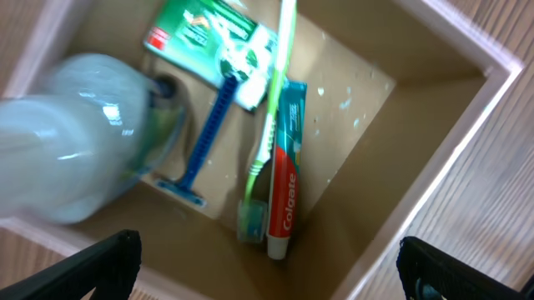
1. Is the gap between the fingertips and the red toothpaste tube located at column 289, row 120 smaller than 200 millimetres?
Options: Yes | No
Yes
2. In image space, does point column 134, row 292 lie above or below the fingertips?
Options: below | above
below
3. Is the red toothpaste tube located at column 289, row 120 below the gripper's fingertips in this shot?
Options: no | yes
no
